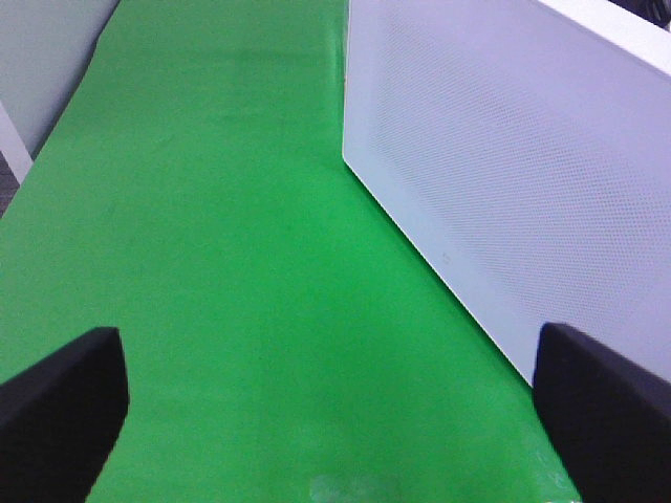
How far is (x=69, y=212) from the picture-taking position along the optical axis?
491 millimetres

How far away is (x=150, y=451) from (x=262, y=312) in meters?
0.124

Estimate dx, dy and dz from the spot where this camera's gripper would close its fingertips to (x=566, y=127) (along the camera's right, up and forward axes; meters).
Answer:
(0.115, 0.082, 0.137)

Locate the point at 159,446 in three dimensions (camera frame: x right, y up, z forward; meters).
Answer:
(-0.116, -0.145, 0.347)

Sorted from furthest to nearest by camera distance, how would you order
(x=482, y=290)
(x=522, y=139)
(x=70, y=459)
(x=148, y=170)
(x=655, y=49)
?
1. (x=148, y=170)
2. (x=482, y=290)
3. (x=522, y=139)
4. (x=655, y=49)
5. (x=70, y=459)

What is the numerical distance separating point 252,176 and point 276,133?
71mm

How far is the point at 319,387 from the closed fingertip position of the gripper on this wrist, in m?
0.265

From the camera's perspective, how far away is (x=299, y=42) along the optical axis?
69.0cm

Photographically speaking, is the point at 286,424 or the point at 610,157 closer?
the point at 610,157

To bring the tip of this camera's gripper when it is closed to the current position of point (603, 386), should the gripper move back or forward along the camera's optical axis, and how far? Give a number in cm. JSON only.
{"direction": "back", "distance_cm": 2.6}

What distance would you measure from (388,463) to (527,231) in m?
0.173

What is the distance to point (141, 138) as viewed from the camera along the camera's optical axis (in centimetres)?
56.4

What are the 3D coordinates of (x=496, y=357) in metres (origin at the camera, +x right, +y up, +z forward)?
(0.121, -0.096, 0.386)

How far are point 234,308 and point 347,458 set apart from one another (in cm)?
14.6

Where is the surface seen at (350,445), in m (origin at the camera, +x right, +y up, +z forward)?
(0.011, -0.144, 0.345)

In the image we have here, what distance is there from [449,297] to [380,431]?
0.125m

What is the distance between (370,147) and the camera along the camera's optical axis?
455 mm

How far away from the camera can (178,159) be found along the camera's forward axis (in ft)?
1.769

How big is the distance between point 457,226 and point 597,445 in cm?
28.3

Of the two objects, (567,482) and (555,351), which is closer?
(555,351)

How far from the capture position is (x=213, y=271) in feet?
1.451

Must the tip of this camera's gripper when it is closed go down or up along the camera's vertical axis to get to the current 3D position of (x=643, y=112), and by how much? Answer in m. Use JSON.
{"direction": "up", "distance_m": 0.081}

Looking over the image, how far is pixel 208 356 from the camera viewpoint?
0.390 metres

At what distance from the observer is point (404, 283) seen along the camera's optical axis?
43.1cm

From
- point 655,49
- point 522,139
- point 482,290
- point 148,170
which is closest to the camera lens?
point 655,49

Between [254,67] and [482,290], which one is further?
[254,67]

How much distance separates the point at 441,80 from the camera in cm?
33.2
